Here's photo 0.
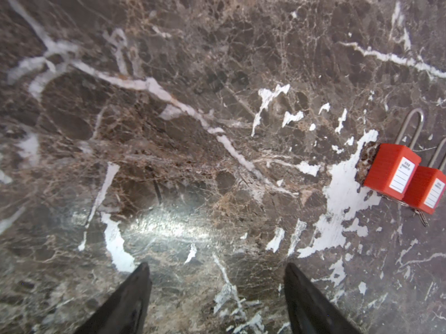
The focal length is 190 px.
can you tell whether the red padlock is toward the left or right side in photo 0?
Right.
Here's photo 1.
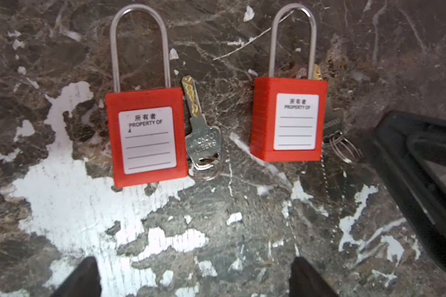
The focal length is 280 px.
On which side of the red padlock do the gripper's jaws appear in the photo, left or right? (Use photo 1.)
Right.
